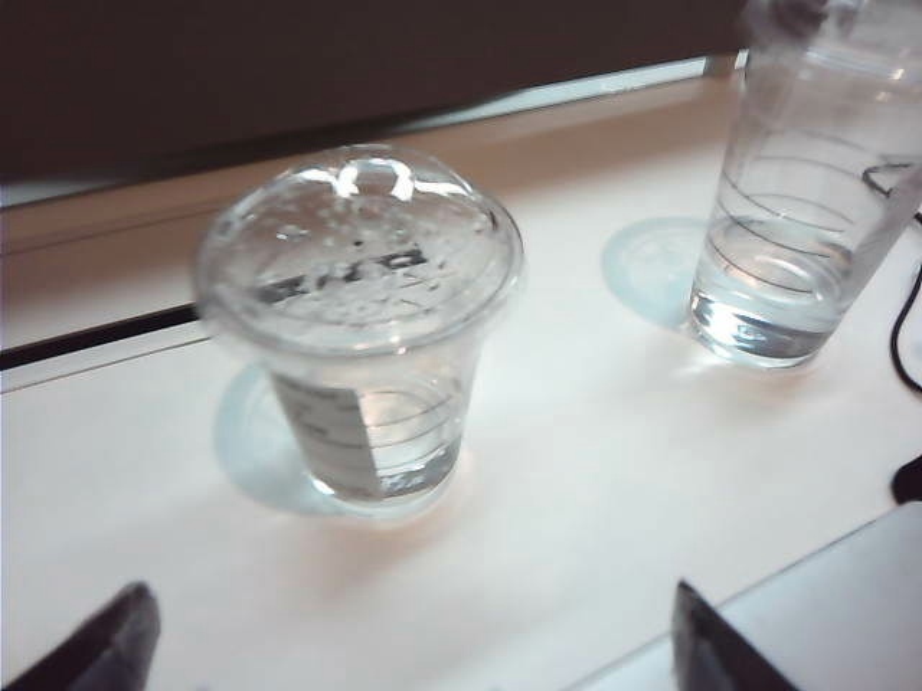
Compared with the fingertips, the cup seen at <363, 272> sits off to the side by 0.02 metres to the left.
The along-axis distance from the fingertips to the cup seen at <363, 272> works out to 0.11 metres.
From the hand camera's perspective, the cup seen at <363, 272> is offset from the gripper centerline by 0.01 metres up.
